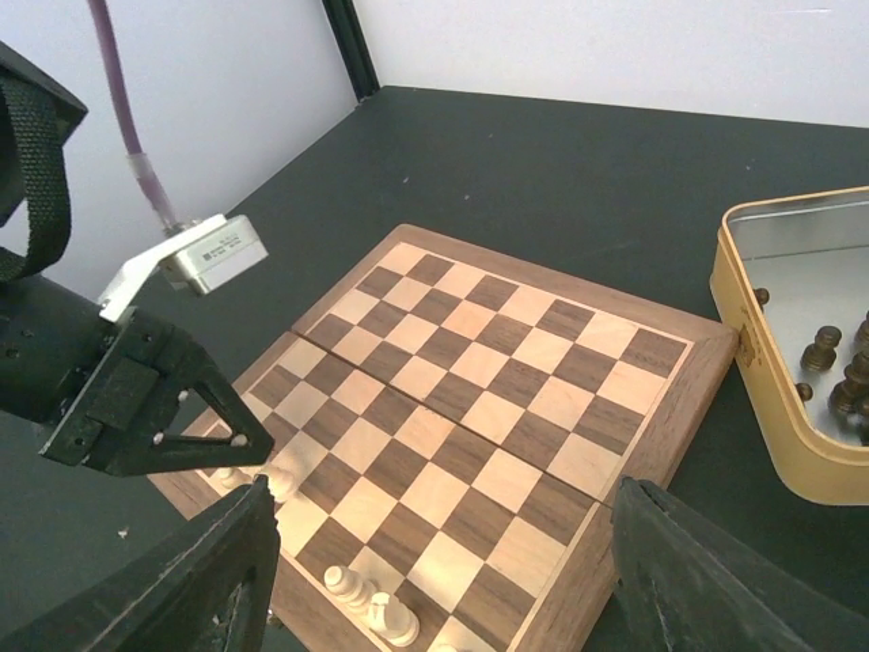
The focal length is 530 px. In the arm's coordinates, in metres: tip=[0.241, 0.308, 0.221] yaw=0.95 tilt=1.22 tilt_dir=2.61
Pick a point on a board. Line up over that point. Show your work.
Board: pixel (459, 406)
Where the gripper would land: below the picture
Gap right in the picture ≈ -0.033 m
Gap up in the picture ≈ 0.154 m
Picture right, in the arm's axes = (cos(yaw), sin(yaw)) = (cos(0.95), sin(0.95)) = (0.582, 0.813)
Picture up, in the arm's axes = (-sin(yaw), cos(yaw)) = (-0.813, 0.582)
Move = gap right × picture right + gap up × picture up = -0.033 × (0.582, 0.813) + 0.154 × (-0.813, 0.582) = (-0.144, 0.063) m
Target = tip + move = (0.241, 0.308) + (-0.144, 0.063) = (0.097, 0.371) m
Length of the move = √((-0.144)² + 0.063²) = 0.157 m
Lined up before moving (within 0.02 m)? 0.157 ≥ 0.02, so no
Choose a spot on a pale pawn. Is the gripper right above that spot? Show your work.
Pale pawn: pixel (350, 590)
Where the gripper would land: below the picture
Gap right in the picture ≈ -0.082 m
Gap up in the picture ≈ 0.039 m
Picture right, in the arm's axes = (cos(yaw), sin(yaw)) = (cos(0.95), sin(0.95)) = (0.582, 0.813)
Picture up, in the arm's axes = (-sin(yaw), cos(yaw)) = (-0.813, 0.582)
Move = gap right × picture right + gap up × picture up = -0.082 × (0.582, 0.813) + 0.039 × (-0.813, 0.582) = (-0.079, -0.044) m
Target = tip + move = (0.241, 0.308) + (-0.079, -0.044) = (0.162, 0.264) m
Length of the move = √((-0.079)² + (-0.044)²) = 0.090 m
Lined up (within 0.02 m)? 0.090 ≥ 0.02, so no
